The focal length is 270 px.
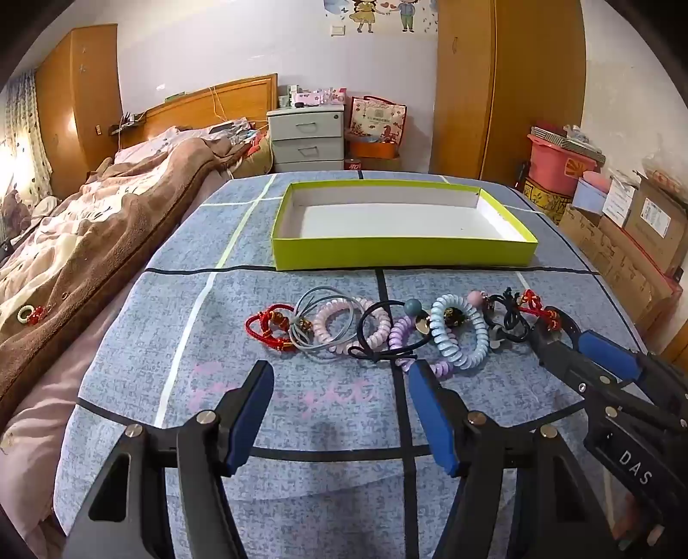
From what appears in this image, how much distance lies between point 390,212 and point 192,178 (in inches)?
24.93

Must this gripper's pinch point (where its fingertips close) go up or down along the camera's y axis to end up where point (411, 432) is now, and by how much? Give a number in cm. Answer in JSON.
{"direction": "down", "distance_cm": 4.2}

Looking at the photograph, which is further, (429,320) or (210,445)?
(429,320)

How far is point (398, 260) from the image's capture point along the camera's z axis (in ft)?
0.767

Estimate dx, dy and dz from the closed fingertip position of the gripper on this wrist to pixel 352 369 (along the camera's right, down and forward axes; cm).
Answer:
(0.8, 1.2, 3.5)

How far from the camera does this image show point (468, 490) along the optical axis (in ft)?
0.152

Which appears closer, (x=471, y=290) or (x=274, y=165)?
(x=471, y=290)

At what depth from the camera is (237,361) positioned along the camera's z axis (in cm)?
17.1

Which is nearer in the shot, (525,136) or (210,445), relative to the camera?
(210,445)

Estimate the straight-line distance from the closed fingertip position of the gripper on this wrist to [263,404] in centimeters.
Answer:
4.5

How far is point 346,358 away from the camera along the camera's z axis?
6.79 inches

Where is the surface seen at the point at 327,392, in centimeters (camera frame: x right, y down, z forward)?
(-0.8, 5.9, 15.4)

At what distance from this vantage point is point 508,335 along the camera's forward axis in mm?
169

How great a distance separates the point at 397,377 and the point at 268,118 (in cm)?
140.0

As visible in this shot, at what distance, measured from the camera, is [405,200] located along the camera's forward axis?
13.41 inches

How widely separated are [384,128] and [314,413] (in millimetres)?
1704

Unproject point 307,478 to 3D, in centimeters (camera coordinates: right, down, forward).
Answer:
(-1.7, 9.3, 11.2)

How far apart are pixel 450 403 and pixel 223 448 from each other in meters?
0.076

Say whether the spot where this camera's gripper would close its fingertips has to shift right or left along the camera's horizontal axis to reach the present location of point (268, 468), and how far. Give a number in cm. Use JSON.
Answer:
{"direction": "left", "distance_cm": 3.8}

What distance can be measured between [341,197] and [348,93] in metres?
1.593

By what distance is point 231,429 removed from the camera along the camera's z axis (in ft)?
0.229

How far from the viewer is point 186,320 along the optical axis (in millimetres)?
192

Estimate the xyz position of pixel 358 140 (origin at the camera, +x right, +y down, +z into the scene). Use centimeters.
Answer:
(11.5, -96.0, 142.6)

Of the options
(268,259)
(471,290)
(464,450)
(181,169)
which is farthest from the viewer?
(181,169)

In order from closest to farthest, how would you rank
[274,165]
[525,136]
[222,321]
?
[222,321] → [525,136] → [274,165]

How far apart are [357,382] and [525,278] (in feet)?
0.699

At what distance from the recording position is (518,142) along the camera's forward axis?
2.650 ft
